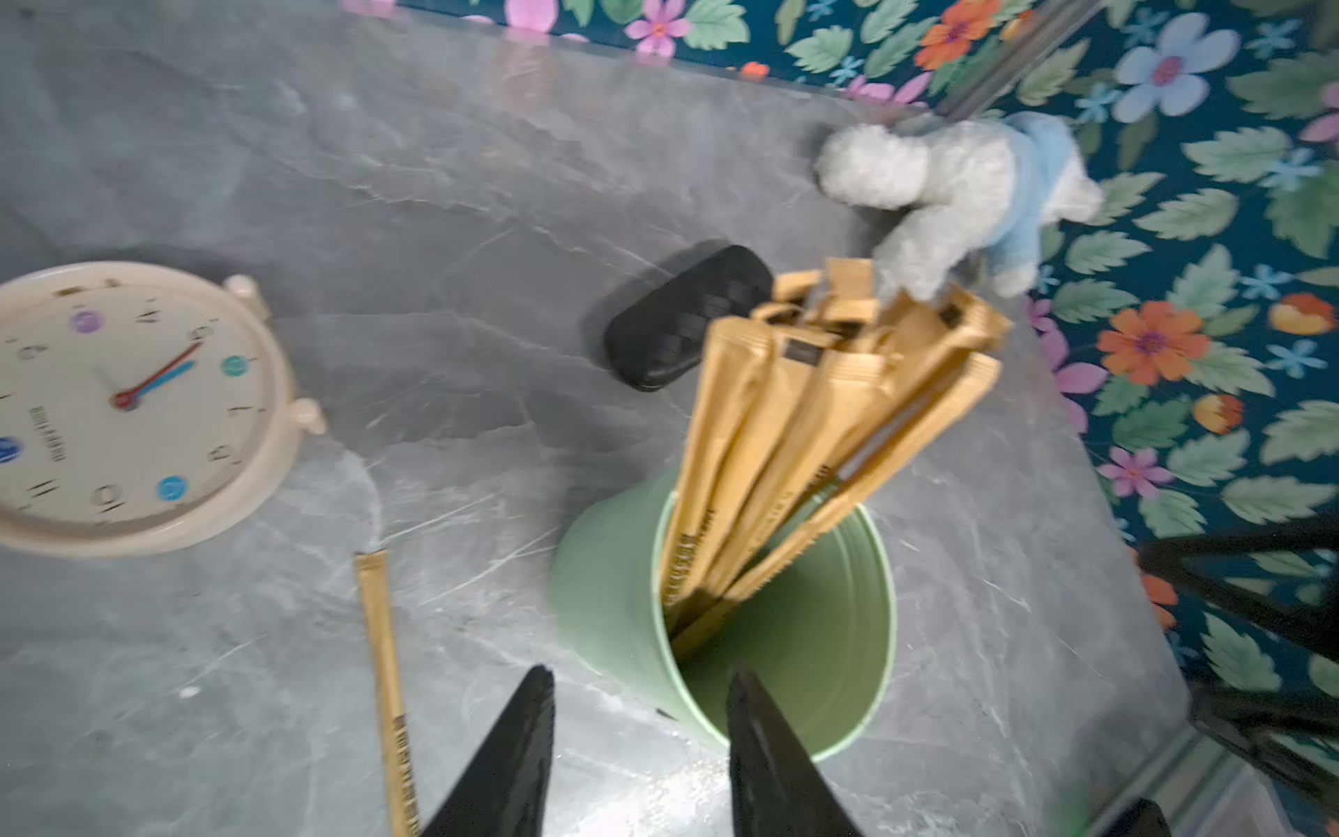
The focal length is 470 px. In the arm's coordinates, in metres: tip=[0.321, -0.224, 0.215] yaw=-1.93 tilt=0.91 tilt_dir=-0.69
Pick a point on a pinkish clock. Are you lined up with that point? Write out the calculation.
Pinkish clock: at (130, 406)
Where the gripper would land if lowered vertically: (513, 644)
Gap right in the image: about -0.183 m
Gap up in the image: about 0.097 m
Image right, in the arm's axes = (cos(yaw), sin(yaw)) = (cos(-1.93), sin(-1.93)) = (-0.352, -0.936)
Image up, in the arm's axes = (-sin(yaw), cos(yaw)) = (0.936, -0.352)
Move = gap right * image right + gap up * image up = -0.183 * (-0.352, -0.936) + 0.097 * (0.936, -0.352) = (0.155, 0.137) m
New position = tip + move = (0.321, -0.224) + (0.155, 0.137) = (0.476, -0.087) m
Length of the move = sqrt(0.155^2 + 0.137^2) = 0.207 m
Lined up (within 0.02 m)? 0.207 >= 0.02, so no
